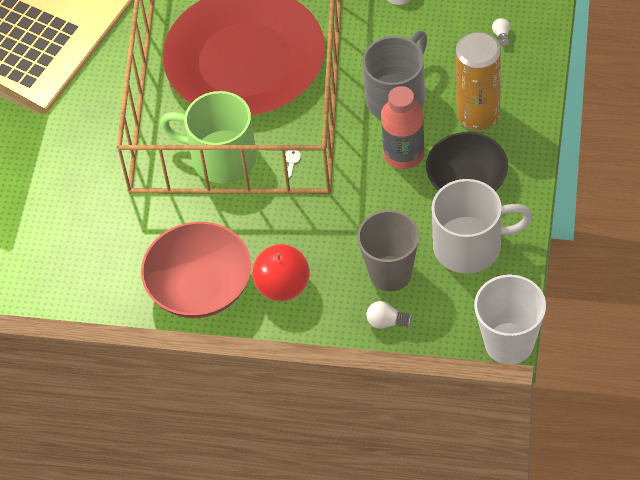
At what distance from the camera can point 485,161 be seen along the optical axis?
2556 mm

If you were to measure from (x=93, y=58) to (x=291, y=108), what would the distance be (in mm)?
270

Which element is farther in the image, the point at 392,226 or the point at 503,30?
the point at 503,30

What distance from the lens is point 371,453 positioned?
2087mm

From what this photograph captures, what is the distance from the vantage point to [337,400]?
2004 millimetres

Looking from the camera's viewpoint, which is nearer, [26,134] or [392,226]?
[392,226]

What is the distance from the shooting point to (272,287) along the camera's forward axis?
243.0 cm

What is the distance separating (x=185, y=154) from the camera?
2598 millimetres

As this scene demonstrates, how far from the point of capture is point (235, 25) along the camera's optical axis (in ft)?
8.853

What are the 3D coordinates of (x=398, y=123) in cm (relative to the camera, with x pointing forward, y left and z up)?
(249.4, -9.3, 13.8)

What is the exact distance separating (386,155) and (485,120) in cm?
12.8

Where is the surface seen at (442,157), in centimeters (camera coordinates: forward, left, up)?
(255.6, -14.8, 10.0)

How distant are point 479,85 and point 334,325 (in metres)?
0.336

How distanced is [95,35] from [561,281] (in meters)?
1.163

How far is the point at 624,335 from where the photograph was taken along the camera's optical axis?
350.0cm

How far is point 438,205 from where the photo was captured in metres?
2.463

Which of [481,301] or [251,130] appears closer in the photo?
[481,301]

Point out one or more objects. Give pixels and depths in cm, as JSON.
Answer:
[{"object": "mug", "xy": [394, 69], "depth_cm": 263.2}]
